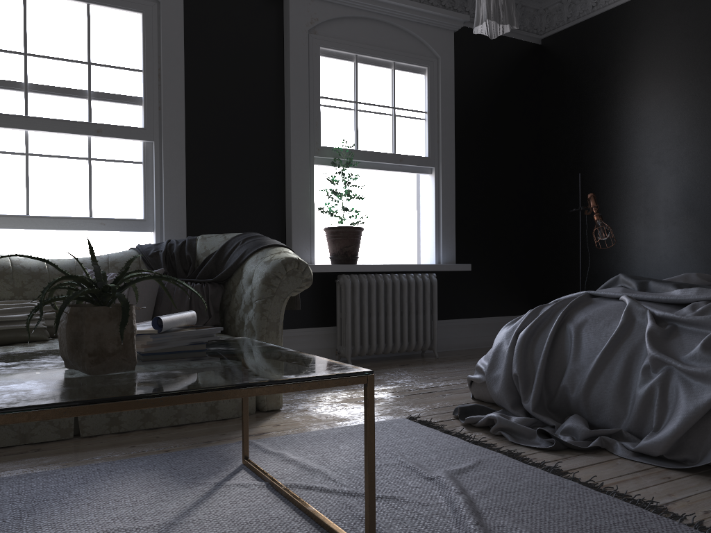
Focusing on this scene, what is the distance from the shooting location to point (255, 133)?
5.44 meters

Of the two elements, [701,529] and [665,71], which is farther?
[665,71]

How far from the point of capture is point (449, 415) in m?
3.61

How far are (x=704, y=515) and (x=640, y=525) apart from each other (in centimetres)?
28

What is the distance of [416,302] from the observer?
594 centimetres

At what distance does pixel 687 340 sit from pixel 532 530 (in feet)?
4.53

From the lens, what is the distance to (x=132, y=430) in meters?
3.33

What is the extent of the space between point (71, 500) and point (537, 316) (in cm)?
257

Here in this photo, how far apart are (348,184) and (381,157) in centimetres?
66

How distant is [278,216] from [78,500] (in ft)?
11.7

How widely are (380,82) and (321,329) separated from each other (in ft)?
8.04

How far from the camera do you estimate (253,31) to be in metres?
5.42

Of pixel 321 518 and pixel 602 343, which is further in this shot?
pixel 602 343

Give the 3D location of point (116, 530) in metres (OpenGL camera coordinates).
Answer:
(-0.78, -0.82, -2.02)

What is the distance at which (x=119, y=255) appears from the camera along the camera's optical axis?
14.2ft

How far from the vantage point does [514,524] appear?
6.67ft

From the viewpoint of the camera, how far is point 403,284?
19.0 ft

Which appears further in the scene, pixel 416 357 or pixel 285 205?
pixel 416 357

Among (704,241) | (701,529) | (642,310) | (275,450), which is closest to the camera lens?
(701,529)

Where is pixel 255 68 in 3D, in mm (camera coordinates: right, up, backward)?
(-886, 1859, -5435)

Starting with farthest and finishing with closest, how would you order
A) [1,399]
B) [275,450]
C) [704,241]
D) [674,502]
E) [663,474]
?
[704,241] > [275,450] > [663,474] > [674,502] > [1,399]

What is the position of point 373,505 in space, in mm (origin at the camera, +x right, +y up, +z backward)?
(51, -653, -1772)

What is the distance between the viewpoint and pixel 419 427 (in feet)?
10.9
